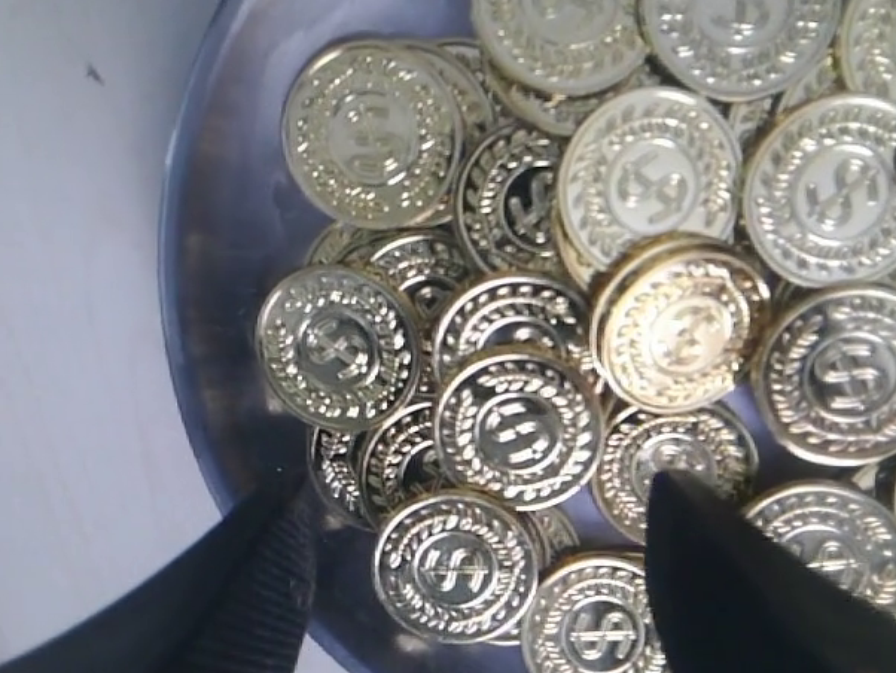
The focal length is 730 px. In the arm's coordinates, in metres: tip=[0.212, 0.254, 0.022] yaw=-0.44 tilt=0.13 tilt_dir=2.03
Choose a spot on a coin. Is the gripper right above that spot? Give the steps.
Coin: at (454, 556)
Spot straight below the gripper: (494, 453)
Error right in the picture ≈ -0.008 m
Error up in the picture ≈ -0.024 m
Picture right, in the arm's axes = (cos(yaw), sin(yaw)) = (cos(-0.44), sin(-0.44)) = (0.905, -0.426)
Picture up, in the arm's axes = (-sin(yaw), cos(yaw)) = (0.426, 0.905)
Move = error right × picture right + error up × picture up = -0.008 × (0.905, -0.426) + (-0.024) × (0.426, 0.905) = (-0.017, -0.018) m
Target = tip + move = (0.212, 0.254) + (-0.017, -0.018) = (0.195, 0.236) m
Length of the move = √((-0.017)² + (-0.018)²) = 0.025 m
Lined up (within 0.02 m)? 0.025 ≥ 0.02, so no
